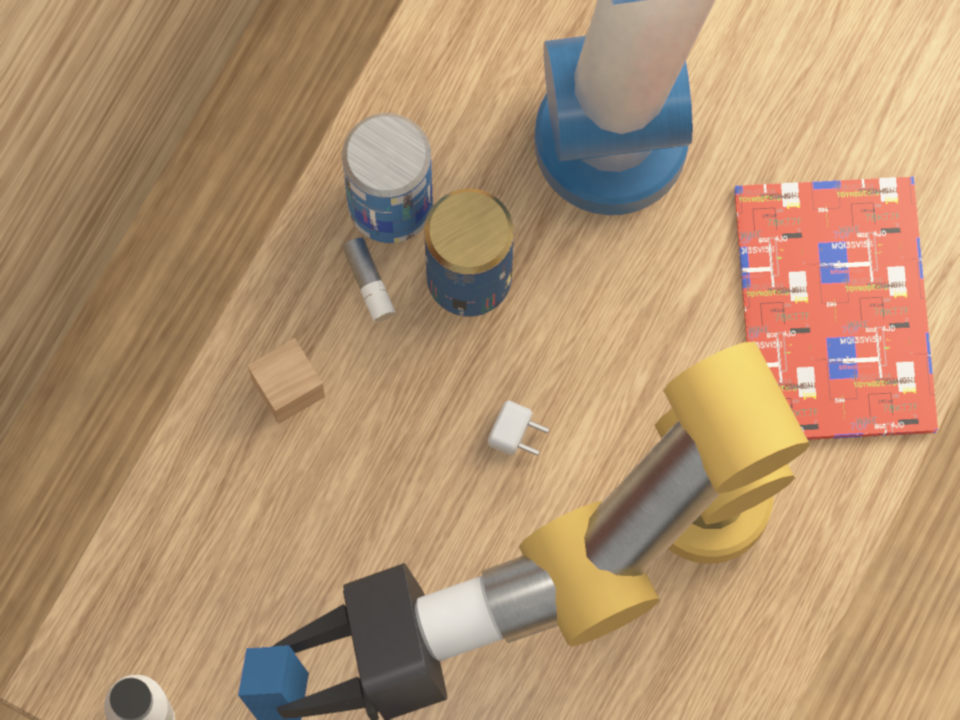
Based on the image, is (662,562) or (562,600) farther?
(662,562)

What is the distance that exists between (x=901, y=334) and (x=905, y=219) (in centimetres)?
9.3

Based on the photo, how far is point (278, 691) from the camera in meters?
2.209

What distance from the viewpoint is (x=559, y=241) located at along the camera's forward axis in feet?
8.002

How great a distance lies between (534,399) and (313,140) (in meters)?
0.885

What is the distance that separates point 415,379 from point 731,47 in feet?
1.205

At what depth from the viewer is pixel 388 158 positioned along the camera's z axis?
7.637 feet

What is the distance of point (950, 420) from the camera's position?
123.97 inches

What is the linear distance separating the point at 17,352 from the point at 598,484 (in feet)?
2.774

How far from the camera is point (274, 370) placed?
2.368m

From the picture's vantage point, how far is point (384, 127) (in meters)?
2.334

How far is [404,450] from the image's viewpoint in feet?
7.856

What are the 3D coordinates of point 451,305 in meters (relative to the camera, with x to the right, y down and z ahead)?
(-0.022, -0.042, 2.398)

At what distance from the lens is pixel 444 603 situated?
2202mm

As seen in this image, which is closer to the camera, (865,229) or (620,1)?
(620,1)

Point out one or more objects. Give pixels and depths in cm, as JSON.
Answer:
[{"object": "block", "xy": [271, 681], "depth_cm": 221.6}, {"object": "bottle", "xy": [137, 700], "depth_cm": 224.0}]

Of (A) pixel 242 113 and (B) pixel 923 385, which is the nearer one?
(B) pixel 923 385

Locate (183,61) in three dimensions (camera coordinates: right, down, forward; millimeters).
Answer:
(-291, -293, 3089)
